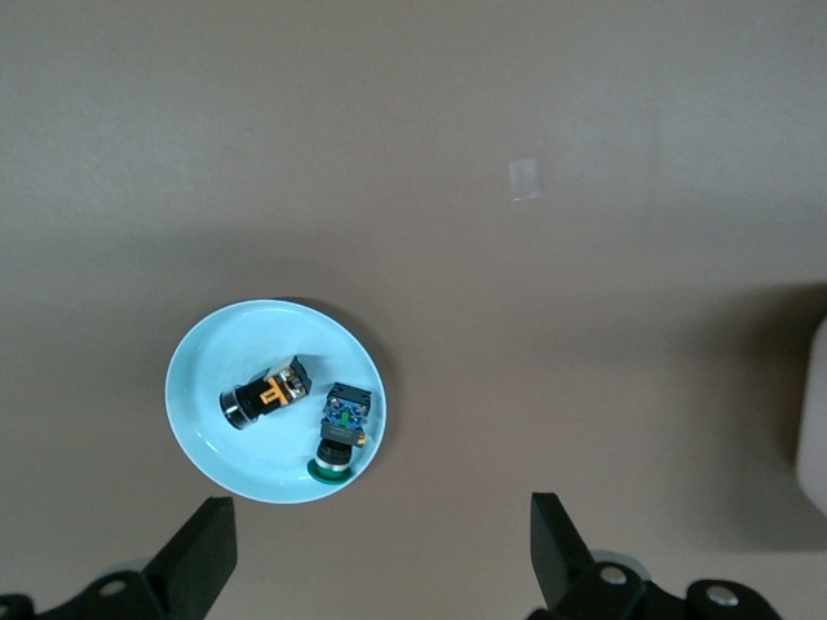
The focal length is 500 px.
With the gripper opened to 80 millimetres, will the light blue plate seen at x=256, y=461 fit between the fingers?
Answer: No
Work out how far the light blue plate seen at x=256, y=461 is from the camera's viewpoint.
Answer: 0.451 metres
